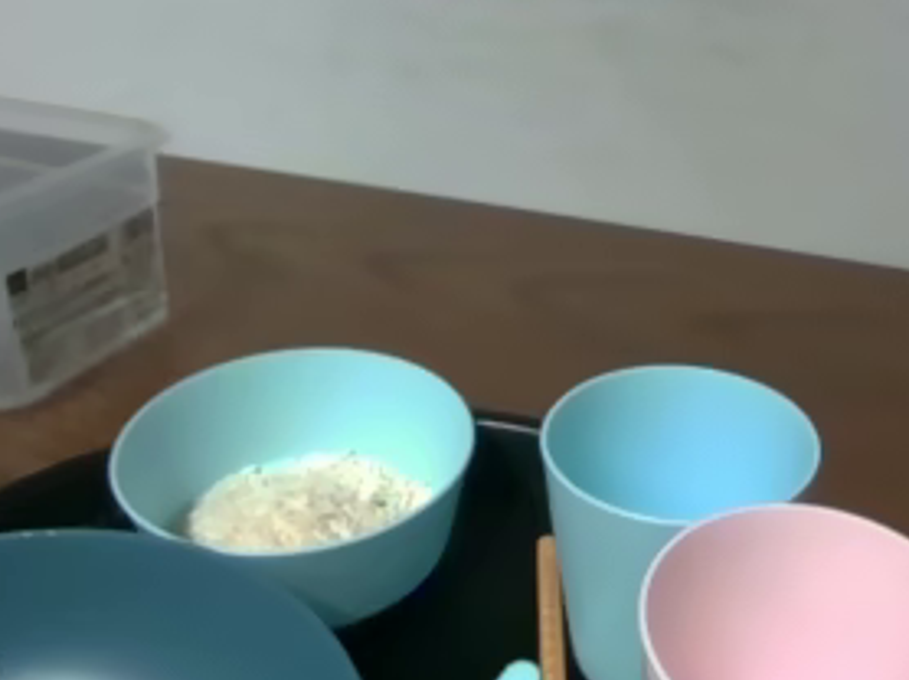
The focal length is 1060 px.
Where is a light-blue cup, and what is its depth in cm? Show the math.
Position in the image: (675, 442)
Edge pixels: (566, 597), (734, 375)
Size in pixels = √((734 - 566)² + (597 - 375)²) = 278 px
Physical size ≈ 8.2 cm
Distance from the camera = focal length × physical size / size in pixels = 1060 × 8.2 / 278 = 31.3 cm
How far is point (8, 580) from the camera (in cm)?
30.4
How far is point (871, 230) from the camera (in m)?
0.600
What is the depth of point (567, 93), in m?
0.629
